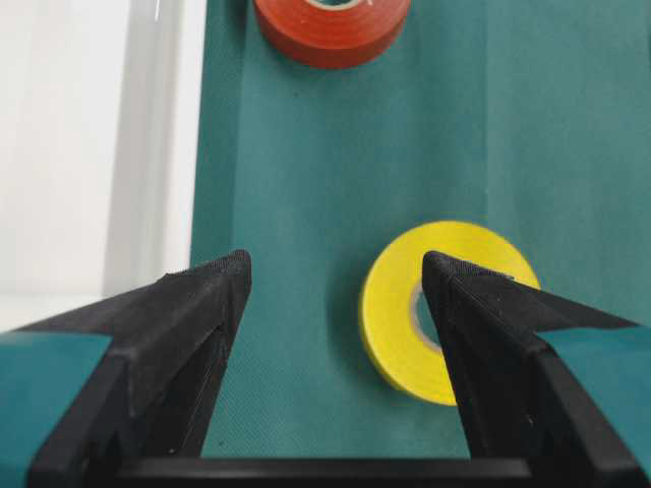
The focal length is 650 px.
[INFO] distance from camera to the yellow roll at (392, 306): 25.8 centimeters.
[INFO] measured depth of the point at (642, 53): 30.9 centimeters.
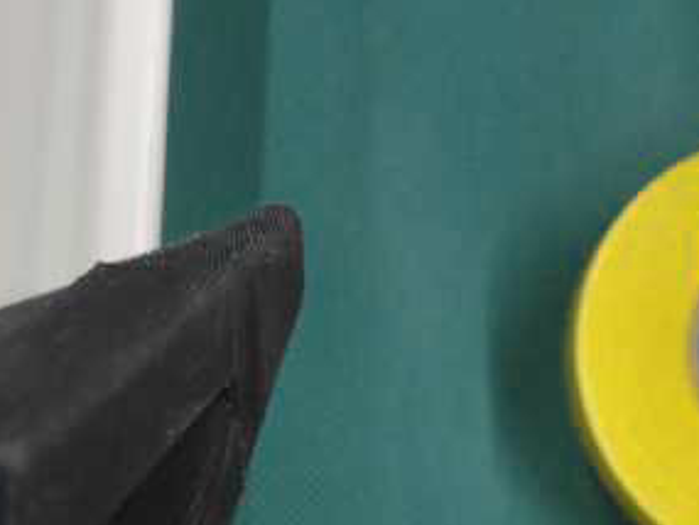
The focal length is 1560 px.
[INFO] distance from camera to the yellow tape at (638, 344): 25.6 centimeters.
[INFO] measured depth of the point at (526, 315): 27.6 centimeters.
